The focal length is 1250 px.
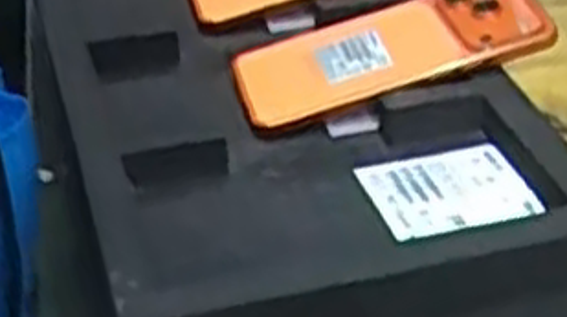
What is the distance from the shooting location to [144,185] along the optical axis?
573 mm

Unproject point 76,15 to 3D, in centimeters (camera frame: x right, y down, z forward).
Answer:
(-11.8, -8.1, 71.2)

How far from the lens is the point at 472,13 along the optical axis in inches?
26.58

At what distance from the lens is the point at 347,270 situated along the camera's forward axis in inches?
19.76

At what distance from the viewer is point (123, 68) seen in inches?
26.23

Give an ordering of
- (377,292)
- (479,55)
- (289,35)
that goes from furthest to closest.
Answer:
(289,35) > (479,55) > (377,292)

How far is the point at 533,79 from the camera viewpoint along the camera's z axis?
0.798 meters

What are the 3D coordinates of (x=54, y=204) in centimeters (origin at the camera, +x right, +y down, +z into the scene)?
(-13.1, 2.6, 72.1)

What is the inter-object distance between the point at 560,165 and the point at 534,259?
5.2 cm

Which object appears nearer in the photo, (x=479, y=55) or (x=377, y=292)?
(x=377, y=292)

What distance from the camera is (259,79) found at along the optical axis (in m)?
0.676

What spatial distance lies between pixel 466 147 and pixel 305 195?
0.277 ft

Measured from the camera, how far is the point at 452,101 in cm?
61.6

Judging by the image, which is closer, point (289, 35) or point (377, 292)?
point (377, 292)

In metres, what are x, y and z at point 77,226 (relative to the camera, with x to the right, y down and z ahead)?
(-0.119, 0.039, 0.727)

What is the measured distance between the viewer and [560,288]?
52.8 cm

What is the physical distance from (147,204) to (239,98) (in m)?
0.110

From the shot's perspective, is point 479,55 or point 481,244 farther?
point 479,55

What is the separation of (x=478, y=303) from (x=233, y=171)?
14.5cm

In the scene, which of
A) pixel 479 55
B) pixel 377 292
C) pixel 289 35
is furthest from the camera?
pixel 289 35

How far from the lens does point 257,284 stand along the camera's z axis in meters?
0.495

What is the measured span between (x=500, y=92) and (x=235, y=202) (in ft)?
0.469

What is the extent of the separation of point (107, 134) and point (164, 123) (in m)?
0.036
